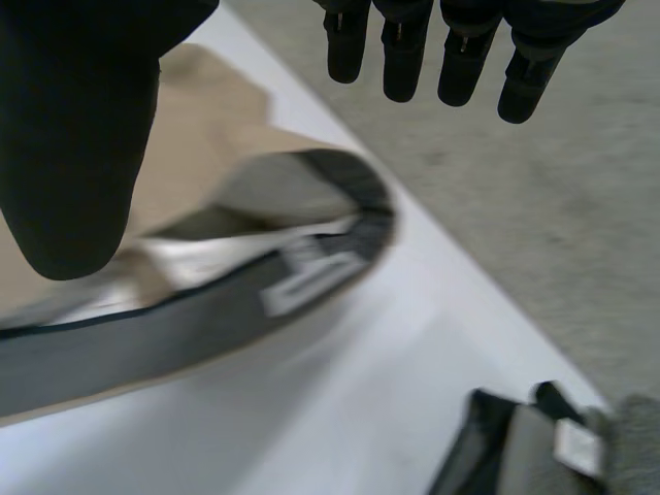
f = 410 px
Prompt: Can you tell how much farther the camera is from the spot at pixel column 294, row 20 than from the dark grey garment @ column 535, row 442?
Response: About 0.386 meters.

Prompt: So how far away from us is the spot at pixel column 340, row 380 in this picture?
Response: About 0.317 meters.

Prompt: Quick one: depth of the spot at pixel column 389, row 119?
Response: About 0.637 meters.

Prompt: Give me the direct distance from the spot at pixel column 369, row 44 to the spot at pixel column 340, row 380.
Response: About 0.513 meters.

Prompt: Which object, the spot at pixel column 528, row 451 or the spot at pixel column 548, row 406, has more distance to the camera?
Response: The spot at pixel column 548, row 406.

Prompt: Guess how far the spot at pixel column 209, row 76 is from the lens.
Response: About 0.431 meters.

